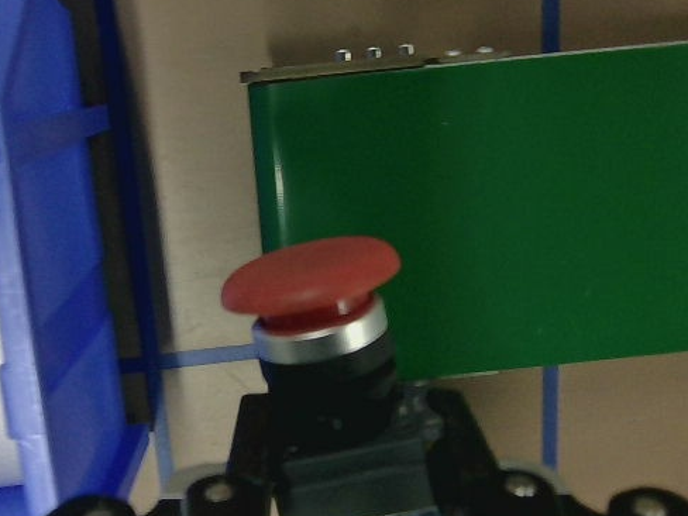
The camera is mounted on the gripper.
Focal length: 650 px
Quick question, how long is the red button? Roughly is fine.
approximately 4 cm
